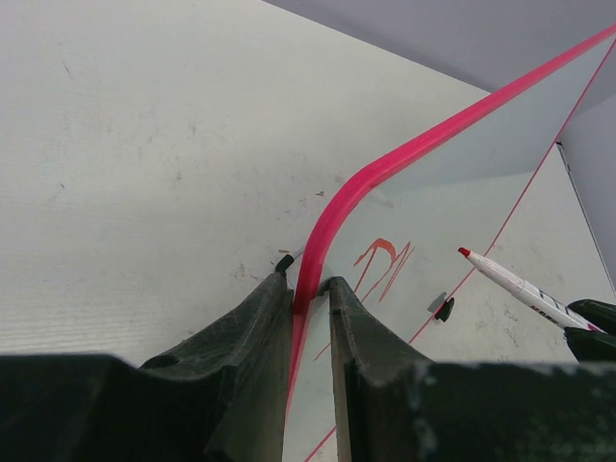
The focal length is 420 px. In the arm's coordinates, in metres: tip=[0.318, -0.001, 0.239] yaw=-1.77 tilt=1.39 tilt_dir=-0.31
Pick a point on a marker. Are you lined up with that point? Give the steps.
Marker: at (524, 291)
Where the gripper would land if lowered straight down: (307, 283)
Error right in the image ~ 0.113 m
Error up in the image ~ 0.017 m
Image right, in the arm's axes = (cos(yaw), sin(yaw)) = (cos(-1.77), sin(-1.77)) = (-0.198, -0.980)
Image up, in the arm's axes = (-sin(yaw), cos(yaw)) = (0.980, -0.198)
Move = error right * image right + error up * image up = 0.113 * (-0.198, -0.980) + 0.017 * (0.980, -0.198) = (-0.006, -0.114) m
New position = tip + move = (0.318, -0.001) + (-0.006, -0.114) = (0.312, -0.115) m
Length of the move = sqrt((-0.006)**2 + (-0.114)**2) = 0.114 m
Lined up (within 0.02 m)? 0.114 >= 0.02, so no
